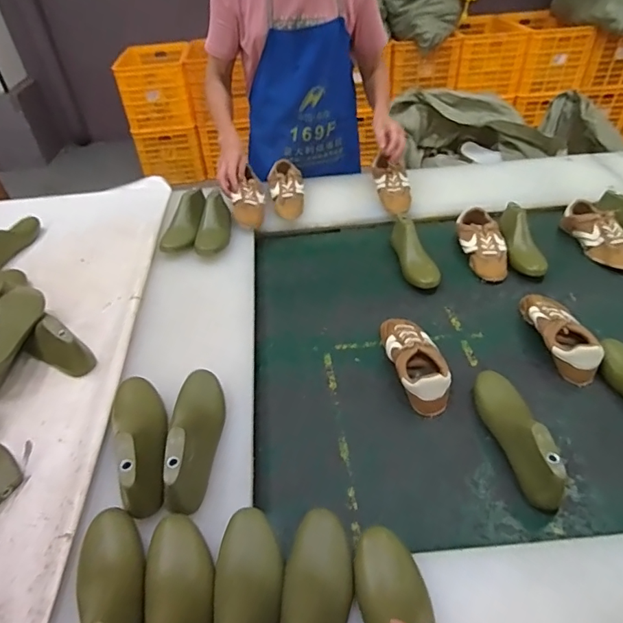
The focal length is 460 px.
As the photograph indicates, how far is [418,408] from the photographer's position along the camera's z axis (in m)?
0.788

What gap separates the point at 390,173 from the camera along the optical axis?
1.262 meters

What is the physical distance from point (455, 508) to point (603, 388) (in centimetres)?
37.6

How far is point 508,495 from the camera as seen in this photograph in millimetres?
664

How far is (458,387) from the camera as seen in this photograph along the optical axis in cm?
82.5

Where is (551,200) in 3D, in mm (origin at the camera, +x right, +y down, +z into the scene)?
(634, -294, 1244)

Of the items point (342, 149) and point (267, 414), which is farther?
point (342, 149)

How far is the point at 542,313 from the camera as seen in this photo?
2.887ft

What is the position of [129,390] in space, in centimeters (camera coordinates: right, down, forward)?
(-30.3, 13.2, 75.9)

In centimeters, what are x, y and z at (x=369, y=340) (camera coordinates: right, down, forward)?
(11.5, 5.9, 92.4)

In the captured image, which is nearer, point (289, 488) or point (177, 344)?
point (289, 488)

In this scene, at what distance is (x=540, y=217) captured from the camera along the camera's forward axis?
1221 millimetres

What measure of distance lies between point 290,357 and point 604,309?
0.658 metres

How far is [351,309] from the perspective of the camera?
1006mm

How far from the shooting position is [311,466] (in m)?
0.720

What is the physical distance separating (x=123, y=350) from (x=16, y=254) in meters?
0.527

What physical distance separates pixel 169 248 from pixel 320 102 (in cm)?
57.4

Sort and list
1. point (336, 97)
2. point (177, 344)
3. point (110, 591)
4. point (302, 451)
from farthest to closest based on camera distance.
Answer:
point (336, 97) > point (177, 344) > point (302, 451) > point (110, 591)

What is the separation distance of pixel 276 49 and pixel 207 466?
1.036m

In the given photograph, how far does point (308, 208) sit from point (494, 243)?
1.573 ft

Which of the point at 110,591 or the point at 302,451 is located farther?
the point at 302,451

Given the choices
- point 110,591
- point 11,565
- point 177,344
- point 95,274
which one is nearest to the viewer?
point 110,591
